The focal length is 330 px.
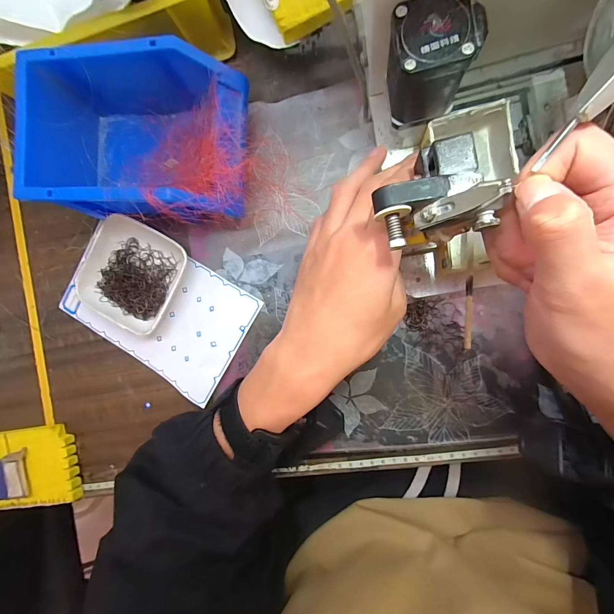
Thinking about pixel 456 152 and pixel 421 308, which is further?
pixel 421 308

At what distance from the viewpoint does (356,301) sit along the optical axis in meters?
0.195

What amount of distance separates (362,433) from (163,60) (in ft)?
1.167

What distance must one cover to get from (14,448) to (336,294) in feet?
1.321

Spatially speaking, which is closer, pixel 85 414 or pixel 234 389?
pixel 234 389

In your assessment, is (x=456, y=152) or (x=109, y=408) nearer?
(x=456, y=152)

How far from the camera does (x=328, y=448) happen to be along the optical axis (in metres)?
0.303

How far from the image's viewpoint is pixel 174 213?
257 mm

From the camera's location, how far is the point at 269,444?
22.4 cm

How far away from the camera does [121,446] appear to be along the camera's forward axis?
1.124ft

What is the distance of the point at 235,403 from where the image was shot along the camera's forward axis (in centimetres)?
23.2

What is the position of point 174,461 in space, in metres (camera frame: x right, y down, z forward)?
(-0.100, 0.117, 0.244)

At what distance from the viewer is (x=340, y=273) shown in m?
0.200

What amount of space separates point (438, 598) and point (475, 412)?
0.480 feet

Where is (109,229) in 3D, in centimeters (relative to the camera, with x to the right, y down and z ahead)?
(-19.7, -7.7, 32.6)

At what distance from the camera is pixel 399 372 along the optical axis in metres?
0.294

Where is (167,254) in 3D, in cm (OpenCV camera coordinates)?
(-14.1, -5.2, 33.0)

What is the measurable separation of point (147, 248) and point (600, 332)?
0.354 metres

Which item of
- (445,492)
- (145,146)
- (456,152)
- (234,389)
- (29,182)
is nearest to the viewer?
(456,152)

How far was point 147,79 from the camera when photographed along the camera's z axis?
290 mm

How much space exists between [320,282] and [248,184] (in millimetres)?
165

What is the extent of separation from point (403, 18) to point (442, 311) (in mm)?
205

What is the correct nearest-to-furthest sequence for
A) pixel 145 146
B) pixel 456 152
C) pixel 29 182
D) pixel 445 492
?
1. pixel 456 152
2. pixel 29 182
3. pixel 145 146
4. pixel 445 492
